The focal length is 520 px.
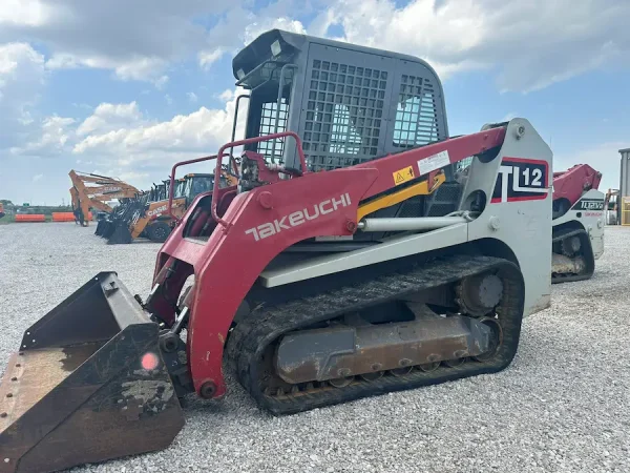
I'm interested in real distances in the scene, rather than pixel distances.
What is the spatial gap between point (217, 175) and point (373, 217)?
1.38m

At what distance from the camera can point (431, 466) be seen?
284 cm

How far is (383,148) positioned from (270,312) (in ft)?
5.70

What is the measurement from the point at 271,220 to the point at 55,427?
1729 mm

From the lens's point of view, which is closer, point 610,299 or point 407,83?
point 407,83

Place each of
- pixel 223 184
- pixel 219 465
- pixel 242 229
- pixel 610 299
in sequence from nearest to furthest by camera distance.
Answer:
1. pixel 219 465
2. pixel 242 229
3. pixel 610 299
4. pixel 223 184

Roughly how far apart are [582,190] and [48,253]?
1348 cm

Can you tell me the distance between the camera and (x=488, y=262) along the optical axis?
13.9ft

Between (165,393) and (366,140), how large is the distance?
8.33 feet

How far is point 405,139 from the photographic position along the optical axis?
4551 millimetres

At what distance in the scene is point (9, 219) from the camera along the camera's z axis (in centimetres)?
3841

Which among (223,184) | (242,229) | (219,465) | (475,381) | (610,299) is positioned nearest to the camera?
(219,465)

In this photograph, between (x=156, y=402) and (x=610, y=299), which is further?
(x=610, y=299)

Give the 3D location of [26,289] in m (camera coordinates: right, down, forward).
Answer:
(-4.85, 0.89, 8.77)

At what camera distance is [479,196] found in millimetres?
4598

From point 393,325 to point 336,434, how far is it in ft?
3.41

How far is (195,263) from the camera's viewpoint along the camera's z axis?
11.6 feet

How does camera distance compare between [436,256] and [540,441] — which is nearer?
[540,441]

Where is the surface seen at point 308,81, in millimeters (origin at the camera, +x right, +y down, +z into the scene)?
(-54, -1232, 4148)

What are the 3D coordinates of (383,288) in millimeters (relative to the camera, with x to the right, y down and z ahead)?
(511, 386, 3871)

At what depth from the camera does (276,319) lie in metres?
3.53

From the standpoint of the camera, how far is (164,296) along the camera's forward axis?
15.4ft

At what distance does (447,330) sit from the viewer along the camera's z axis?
408cm
